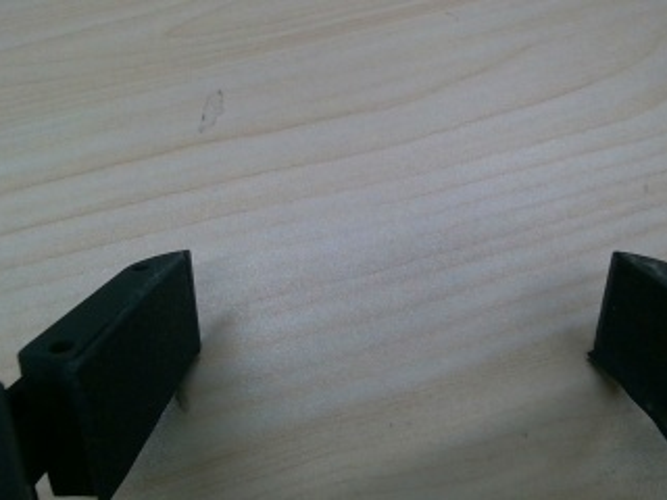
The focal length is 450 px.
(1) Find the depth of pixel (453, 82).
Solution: 13.5 centimetres.
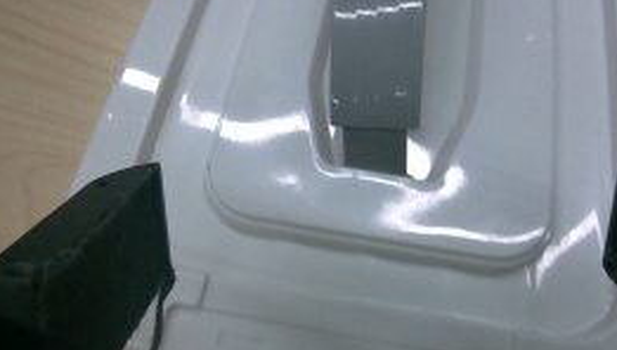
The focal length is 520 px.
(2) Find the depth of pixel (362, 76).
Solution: 13.5 centimetres.
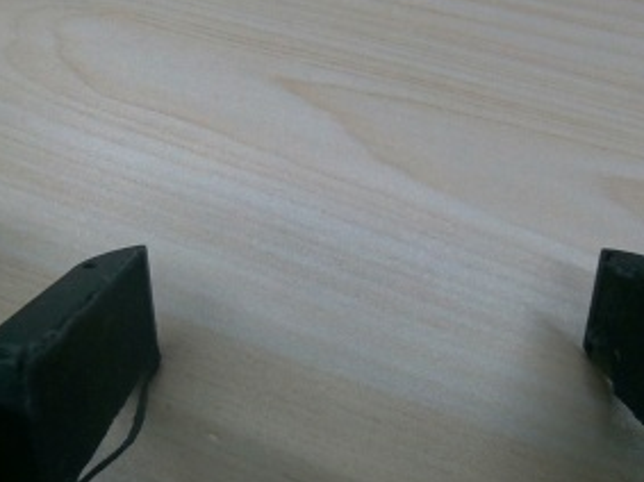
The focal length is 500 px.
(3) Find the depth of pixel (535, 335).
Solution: 10.3 centimetres.
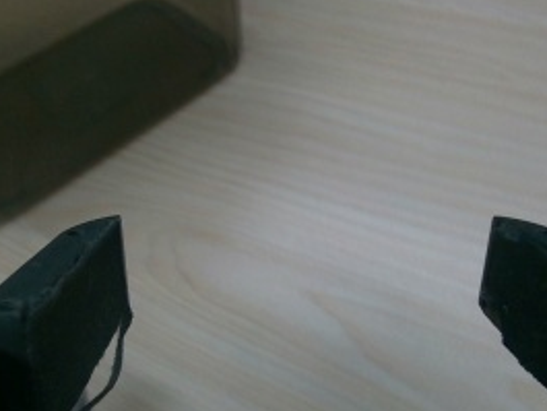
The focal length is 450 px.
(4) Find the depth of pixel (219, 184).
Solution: 23.5 centimetres.
